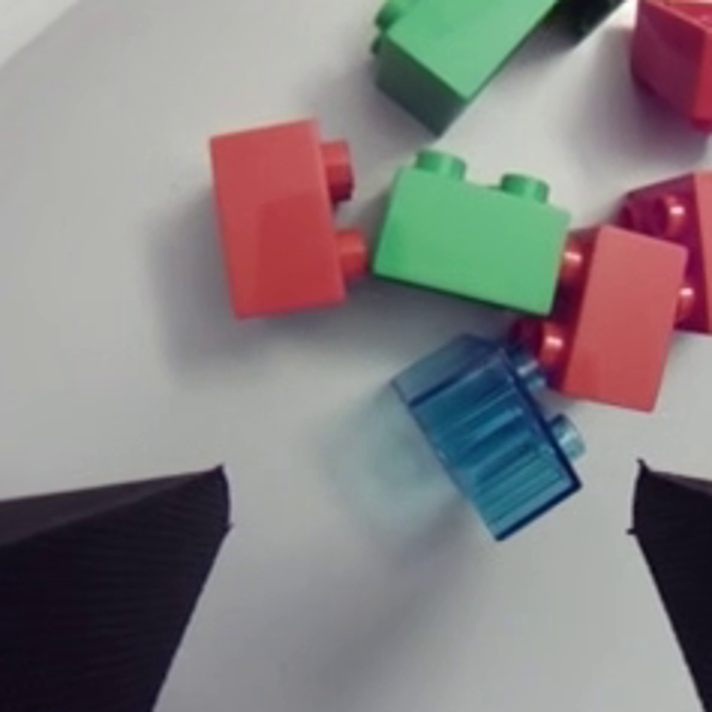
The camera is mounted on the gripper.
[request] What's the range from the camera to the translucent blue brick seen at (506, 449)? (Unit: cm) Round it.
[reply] 12 cm.
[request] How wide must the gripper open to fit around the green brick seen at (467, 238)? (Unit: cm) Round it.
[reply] 2 cm.
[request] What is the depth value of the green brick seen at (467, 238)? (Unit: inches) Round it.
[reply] 5 in.
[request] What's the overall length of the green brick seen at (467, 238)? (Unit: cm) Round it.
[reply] 3 cm.
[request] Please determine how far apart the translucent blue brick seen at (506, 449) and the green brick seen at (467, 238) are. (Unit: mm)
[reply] 38 mm.
